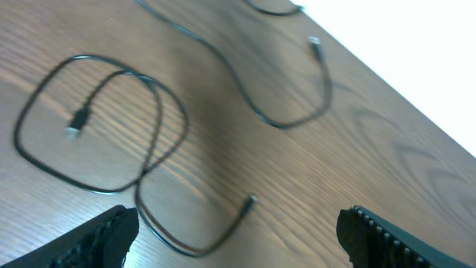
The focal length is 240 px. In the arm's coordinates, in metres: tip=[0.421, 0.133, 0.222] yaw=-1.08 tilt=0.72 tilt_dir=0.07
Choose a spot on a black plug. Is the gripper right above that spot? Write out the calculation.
Black plug: at (78, 122)
Spot straight below the gripper: (176, 191)
Offset right in the image ~ -0.119 m
Offset up in the image ~ 0.079 m
Image right, in the arm's axes = (cos(yaw), sin(yaw)) = (cos(-1.08), sin(-1.08)) = (0.471, -0.882)
Image up, in the arm's axes = (-sin(yaw), cos(yaw)) = (0.882, 0.471)
Move = offset right * image right + offset up * image up = -0.119 * (0.471, -0.882) + 0.079 * (0.882, 0.471) = (0.014, 0.142) m
Target = tip + move = (0.421, 0.133) + (0.014, 0.142) = (0.435, 0.275) m
Distance to move = sqrt(0.014**2 + 0.142**2) = 0.143 m
Lined up (within 0.02 m)? 0.143 >= 0.02, so no
